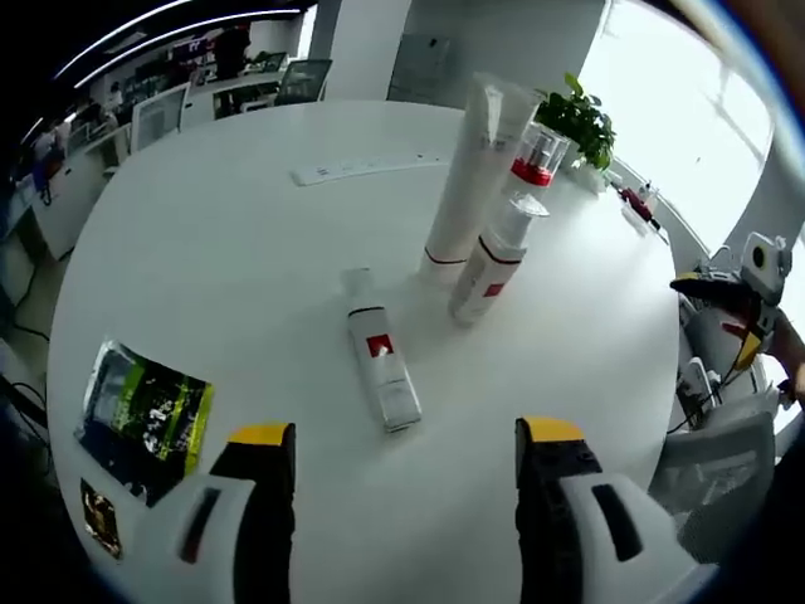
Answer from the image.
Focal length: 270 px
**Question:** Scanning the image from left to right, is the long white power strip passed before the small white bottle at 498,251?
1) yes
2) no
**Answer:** 1

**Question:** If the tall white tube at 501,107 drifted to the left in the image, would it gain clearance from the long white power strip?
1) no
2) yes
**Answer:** 1

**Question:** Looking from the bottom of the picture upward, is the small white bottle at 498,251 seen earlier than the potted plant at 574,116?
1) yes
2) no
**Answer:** 1

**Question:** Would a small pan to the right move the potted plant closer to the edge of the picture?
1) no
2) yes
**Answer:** 1

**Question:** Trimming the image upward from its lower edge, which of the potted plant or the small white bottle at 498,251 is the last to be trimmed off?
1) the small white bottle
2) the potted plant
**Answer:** 2

